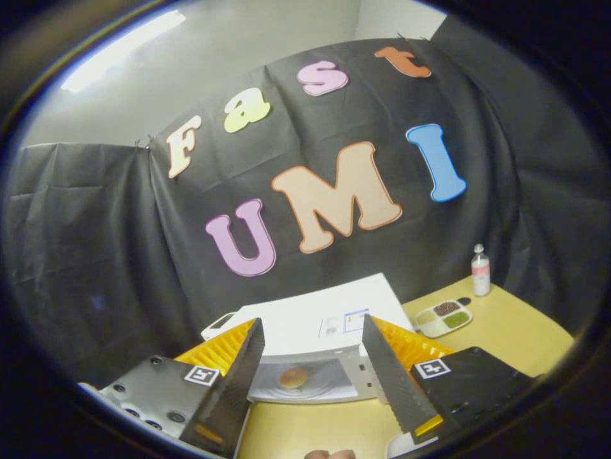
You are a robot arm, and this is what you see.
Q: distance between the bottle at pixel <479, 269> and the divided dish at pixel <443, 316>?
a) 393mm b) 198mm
b
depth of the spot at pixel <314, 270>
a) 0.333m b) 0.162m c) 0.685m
c
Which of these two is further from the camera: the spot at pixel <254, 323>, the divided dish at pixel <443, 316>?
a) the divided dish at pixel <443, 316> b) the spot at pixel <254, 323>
a
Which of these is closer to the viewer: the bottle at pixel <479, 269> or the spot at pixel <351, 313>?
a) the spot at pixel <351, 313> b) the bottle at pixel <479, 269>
a
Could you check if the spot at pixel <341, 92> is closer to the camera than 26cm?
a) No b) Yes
a
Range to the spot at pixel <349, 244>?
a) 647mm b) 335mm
a
